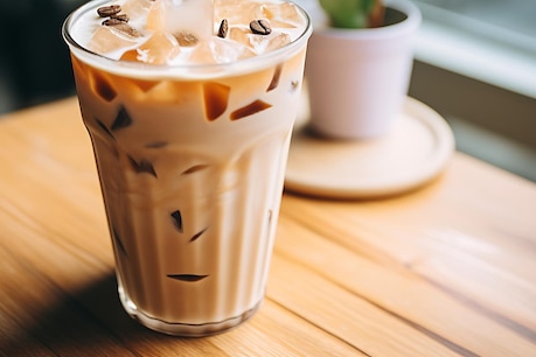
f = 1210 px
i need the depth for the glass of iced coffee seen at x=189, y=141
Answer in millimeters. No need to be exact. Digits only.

456

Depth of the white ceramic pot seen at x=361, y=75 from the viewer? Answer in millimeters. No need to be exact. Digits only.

614

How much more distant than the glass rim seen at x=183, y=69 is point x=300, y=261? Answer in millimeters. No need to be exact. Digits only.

97

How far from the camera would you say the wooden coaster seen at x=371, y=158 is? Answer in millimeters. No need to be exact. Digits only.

617

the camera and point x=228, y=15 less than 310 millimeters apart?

no

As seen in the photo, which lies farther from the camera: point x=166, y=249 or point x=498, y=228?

point x=498, y=228

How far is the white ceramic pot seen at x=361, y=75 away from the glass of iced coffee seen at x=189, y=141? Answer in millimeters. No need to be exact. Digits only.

182

